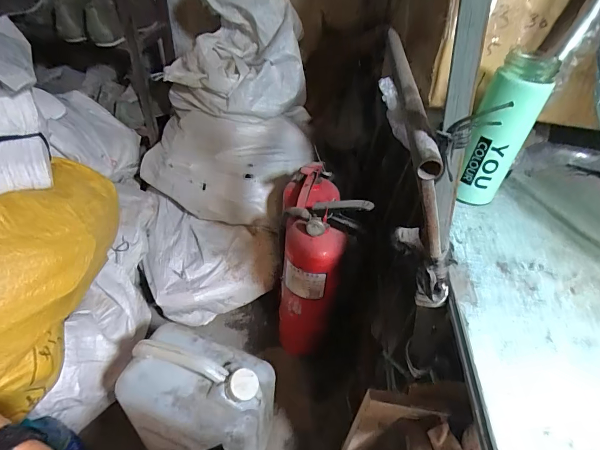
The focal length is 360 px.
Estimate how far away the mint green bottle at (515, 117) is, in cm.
45.2
